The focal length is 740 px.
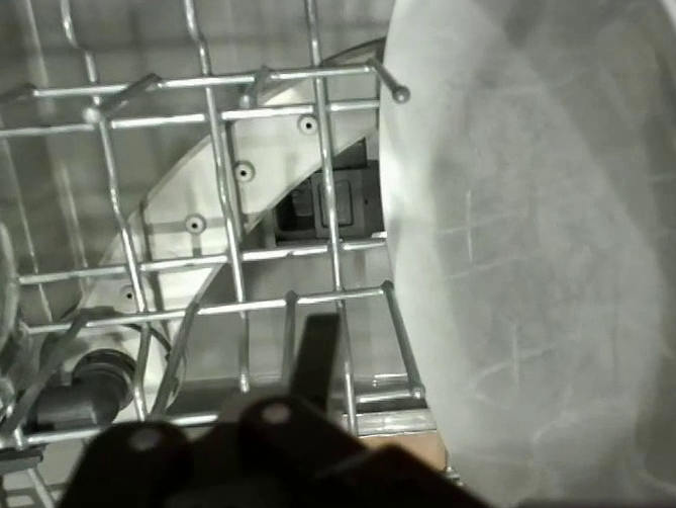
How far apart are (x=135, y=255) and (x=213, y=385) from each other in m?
0.475

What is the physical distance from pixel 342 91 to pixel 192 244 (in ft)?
0.304

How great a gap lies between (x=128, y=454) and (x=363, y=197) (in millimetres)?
600

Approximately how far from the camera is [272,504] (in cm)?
11.5

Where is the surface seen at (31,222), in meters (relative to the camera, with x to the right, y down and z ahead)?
(-0.282, -0.029, 0.720)

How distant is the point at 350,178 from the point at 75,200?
25.7 cm

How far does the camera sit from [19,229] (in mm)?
722

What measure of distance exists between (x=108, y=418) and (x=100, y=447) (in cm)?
22.0

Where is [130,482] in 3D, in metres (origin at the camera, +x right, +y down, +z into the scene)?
(-0.027, 0.030, 0.100)

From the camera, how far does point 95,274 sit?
31.1 cm

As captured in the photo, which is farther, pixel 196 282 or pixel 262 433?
pixel 196 282

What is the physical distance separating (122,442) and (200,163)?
220 mm

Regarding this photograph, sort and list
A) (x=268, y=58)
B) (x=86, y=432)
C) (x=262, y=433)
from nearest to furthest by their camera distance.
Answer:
(x=262, y=433) → (x=86, y=432) → (x=268, y=58)

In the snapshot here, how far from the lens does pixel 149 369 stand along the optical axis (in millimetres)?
339

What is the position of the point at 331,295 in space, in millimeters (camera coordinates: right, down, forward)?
(-2, 18, 313)

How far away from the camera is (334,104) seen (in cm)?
29.3

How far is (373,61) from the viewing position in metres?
0.272

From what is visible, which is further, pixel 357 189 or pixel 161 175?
pixel 357 189

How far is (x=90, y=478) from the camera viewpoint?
102 millimetres

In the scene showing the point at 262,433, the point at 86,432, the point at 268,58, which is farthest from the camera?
the point at 268,58

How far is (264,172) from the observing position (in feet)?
1.049

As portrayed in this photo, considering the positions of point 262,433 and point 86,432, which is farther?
point 86,432

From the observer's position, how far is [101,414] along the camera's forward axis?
314mm
